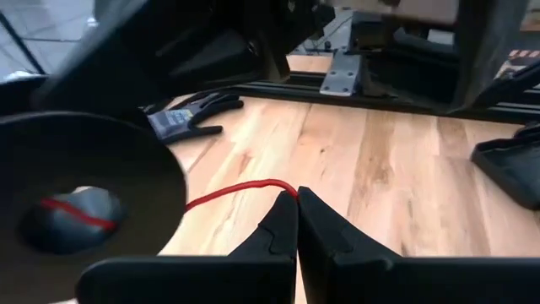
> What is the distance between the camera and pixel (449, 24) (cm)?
approx. 5.6 centimetres
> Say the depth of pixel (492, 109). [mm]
approx. 380 millimetres
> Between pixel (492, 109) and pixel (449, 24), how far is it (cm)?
approx. 42.6 centimetres
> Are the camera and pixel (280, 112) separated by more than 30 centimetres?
yes
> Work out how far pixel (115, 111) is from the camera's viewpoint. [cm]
approx. 9.1 centimetres
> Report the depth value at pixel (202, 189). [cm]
approx. 35.6 centimetres
